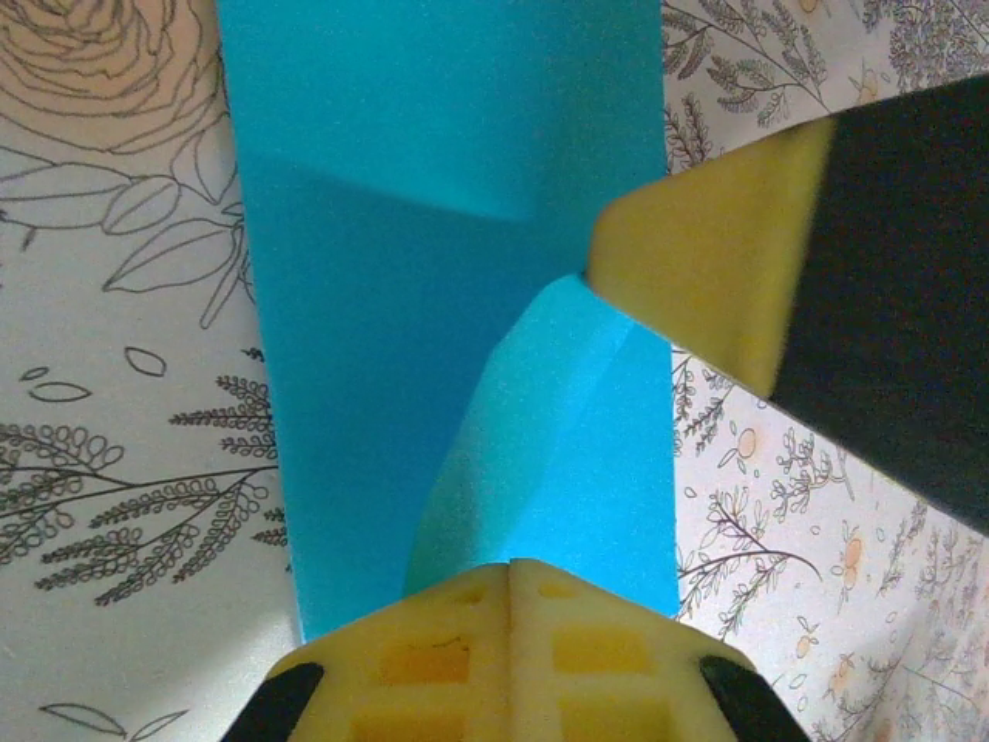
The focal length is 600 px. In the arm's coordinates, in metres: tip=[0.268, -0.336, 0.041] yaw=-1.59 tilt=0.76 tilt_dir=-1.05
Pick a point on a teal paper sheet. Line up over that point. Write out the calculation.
Teal paper sheet: at (435, 150)
Spot straight below the gripper: (434, 550)
Error right in the image ≈ 0.001 m
Error up in the image ≈ 0.072 m
Image right, in the arm's axes = (cos(yaw), sin(yaw)) = (cos(-1.59), sin(-1.59)) = (-0.019, -1.000)
Image up, in the arm's axes = (-sin(yaw), cos(yaw)) = (1.000, -0.019)
Move = error right × image right + error up × image up = 0.001 × (-0.019, -1.000) + 0.072 × (1.000, -0.019) = (0.072, -0.002) m
Target = tip + move = (0.268, -0.336) + (0.072, -0.002) = (0.340, -0.338) m
Length of the move = √(0.072² + (-0.002)²) = 0.072 m
Lined up to begin with (within 0.02 m)? 0.072 ≥ 0.02, so no
